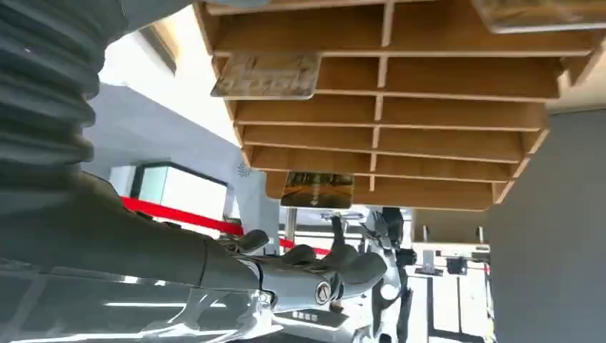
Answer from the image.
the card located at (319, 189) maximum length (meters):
0.06
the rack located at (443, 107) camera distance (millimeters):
208
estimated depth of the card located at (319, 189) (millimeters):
250
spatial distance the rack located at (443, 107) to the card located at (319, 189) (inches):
4
